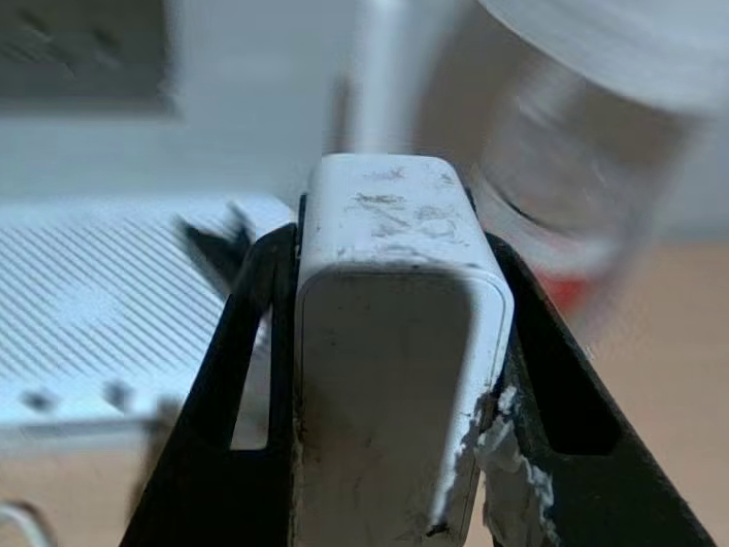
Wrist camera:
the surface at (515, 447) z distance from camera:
8.9 cm
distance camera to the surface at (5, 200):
31.1 cm
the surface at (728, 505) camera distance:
33.9 cm
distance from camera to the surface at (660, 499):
7.7 cm
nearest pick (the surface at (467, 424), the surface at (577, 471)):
the surface at (577, 471)
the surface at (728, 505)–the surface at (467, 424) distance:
30.2 cm
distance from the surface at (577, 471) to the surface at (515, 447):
1.1 cm
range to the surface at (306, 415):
10.1 cm
